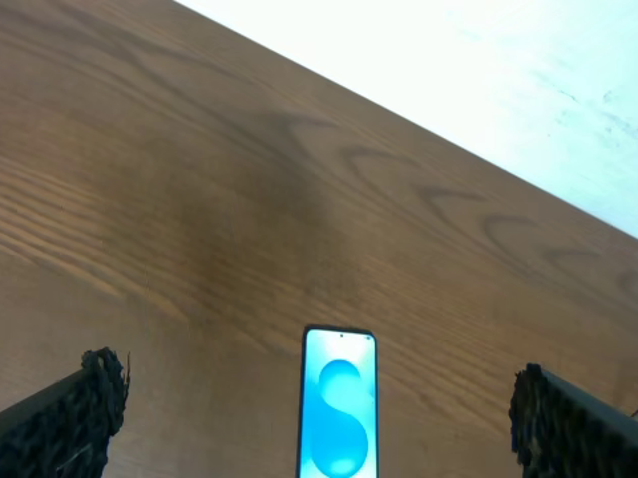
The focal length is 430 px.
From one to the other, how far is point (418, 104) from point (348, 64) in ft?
0.339

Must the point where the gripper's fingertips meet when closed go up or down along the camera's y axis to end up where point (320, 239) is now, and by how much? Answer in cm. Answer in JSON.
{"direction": "up", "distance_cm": 3.3}

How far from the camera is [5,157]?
1.260 feet

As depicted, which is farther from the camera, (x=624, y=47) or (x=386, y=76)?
(x=386, y=76)

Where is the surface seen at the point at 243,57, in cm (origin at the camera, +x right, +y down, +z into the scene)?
(-9.1, -22.1, 52.4)

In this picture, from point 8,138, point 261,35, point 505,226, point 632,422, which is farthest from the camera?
point 505,226

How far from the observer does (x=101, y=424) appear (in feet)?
0.311

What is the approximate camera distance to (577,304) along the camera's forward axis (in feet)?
1.855

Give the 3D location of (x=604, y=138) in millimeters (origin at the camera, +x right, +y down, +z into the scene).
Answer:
(349, -123, 524)

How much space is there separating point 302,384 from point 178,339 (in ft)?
0.392

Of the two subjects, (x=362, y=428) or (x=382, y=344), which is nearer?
(x=362, y=428)

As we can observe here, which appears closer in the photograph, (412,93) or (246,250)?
(246,250)

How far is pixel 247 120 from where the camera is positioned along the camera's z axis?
0.491 m

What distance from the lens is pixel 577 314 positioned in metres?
0.559

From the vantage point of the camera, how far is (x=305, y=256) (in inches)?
17.78

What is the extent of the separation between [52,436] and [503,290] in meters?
0.530

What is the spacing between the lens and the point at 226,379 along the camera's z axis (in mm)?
380

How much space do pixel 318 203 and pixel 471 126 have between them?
0.795ft

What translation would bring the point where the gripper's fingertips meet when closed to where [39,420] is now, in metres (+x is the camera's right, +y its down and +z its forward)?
(-0.046, -0.003, -0.023)

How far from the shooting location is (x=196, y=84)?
1.593 ft

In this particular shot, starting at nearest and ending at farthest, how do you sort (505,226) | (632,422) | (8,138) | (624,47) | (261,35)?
(632,422) < (8,138) < (624,47) < (261,35) < (505,226)

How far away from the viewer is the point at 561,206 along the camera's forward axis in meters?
0.628

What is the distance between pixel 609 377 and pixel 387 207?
0.355m

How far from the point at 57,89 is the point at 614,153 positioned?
644 mm

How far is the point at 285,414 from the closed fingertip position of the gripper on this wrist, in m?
0.317

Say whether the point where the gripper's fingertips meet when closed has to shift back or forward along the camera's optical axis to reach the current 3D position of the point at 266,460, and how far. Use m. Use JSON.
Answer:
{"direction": "forward", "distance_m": 0.271}

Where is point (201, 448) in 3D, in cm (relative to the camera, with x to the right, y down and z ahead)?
(-9.7, 17.2, 35.3)
